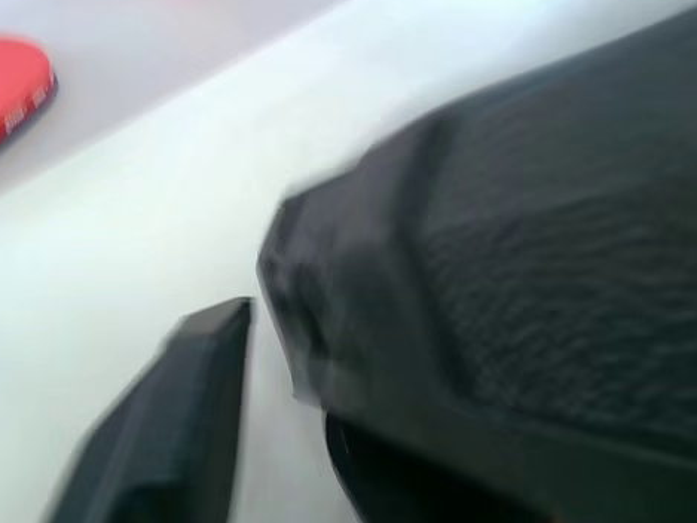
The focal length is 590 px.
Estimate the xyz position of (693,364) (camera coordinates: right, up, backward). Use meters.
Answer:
(0.036, -0.011, -0.062)

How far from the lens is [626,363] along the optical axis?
6.7 cm

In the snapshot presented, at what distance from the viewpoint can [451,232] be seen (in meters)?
0.09

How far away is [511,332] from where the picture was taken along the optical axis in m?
0.08

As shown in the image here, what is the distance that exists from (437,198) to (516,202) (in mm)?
15

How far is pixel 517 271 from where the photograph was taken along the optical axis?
3.05 inches

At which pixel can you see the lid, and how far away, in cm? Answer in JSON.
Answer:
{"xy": [571, 272], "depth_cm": 7.3}

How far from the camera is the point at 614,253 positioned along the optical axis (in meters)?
0.07

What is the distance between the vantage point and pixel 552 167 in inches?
3.00

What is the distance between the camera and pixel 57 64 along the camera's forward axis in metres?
0.30

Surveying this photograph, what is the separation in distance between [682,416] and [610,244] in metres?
0.02

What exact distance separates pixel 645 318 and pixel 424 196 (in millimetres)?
37

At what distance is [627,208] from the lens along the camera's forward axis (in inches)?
2.69

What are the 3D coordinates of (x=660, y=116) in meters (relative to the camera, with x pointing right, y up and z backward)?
(0.035, 0.016, -0.067)
